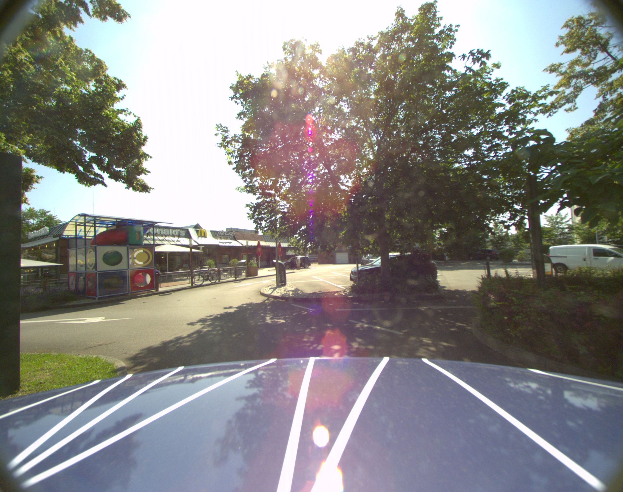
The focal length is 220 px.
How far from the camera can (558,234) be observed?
29.0 metres

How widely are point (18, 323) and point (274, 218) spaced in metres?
9.37

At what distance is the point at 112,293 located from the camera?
415 inches

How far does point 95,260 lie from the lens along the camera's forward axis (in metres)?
10.0

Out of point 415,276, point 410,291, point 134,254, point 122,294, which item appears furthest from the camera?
point 134,254

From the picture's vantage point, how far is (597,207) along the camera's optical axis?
2554 mm

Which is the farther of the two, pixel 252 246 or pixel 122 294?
pixel 252 246

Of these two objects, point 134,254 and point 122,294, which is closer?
point 122,294

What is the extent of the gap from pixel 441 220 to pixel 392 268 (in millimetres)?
3839

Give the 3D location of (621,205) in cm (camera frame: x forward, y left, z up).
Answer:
(245, -346, 48)

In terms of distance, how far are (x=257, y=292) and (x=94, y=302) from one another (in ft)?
24.0

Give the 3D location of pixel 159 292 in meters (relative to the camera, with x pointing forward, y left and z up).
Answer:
(12.63, 8.81, -2.51)

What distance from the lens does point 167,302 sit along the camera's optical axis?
988cm

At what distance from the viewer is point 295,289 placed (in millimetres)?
11642

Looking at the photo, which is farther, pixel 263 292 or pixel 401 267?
pixel 263 292

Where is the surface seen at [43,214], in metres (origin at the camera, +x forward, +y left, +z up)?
(28.48, 35.08, 4.37)

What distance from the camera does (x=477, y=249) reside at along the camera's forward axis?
33.7 m

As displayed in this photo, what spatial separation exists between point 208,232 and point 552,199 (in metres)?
28.7

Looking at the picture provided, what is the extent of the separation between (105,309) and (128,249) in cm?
324

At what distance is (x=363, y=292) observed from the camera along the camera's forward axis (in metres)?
9.05

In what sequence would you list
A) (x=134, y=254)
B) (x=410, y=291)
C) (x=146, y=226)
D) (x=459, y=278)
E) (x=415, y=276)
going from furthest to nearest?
(x=459, y=278) > (x=134, y=254) > (x=146, y=226) > (x=415, y=276) > (x=410, y=291)

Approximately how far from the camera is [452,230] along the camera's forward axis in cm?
631

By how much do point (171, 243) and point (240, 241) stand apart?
9.69 meters
